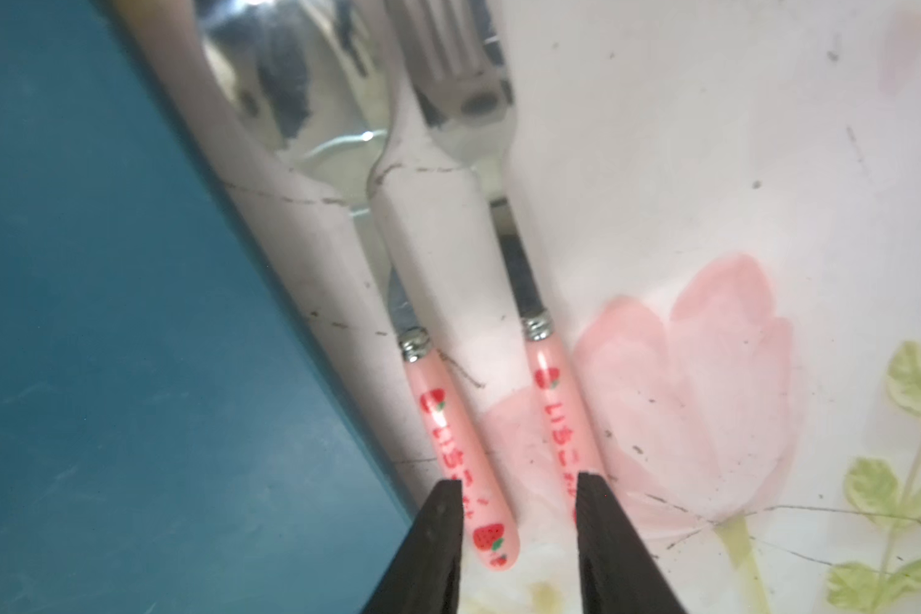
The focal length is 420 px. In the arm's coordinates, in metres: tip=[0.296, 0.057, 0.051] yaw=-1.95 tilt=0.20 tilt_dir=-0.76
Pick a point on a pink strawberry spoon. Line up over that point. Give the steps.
Pink strawberry spoon: at (447, 426)
Going straight down, the gripper lands at: (508, 401)
Gap right in the picture ≈ -0.018 m
Gap up in the picture ≈ -0.001 m
Picture right, in the arm's axes = (cos(yaw), sin(yaw)) = (cos(-1.95), sin(-1.95)) = (-0.370, -0.929)
Picture up, in the arm's axes = (-sin(yaw), cos(yaw)) = (0.929, -0.370)
Move = gap right × picture right + gap up × picture up = -0.018 × (-0.370, -0.929) + (-0.001) × (0.929, -0.370) = (0.006, 0.017) m
New position = tip + move = (0.296, 0.057) + (0.006, 0.017) = (0.302, 0.074) m
Distance to move = √(0.006² + 0.017²) = 0.018 m
Already lined up (within 0.02 m)? 0.018 < 0.02, so yes
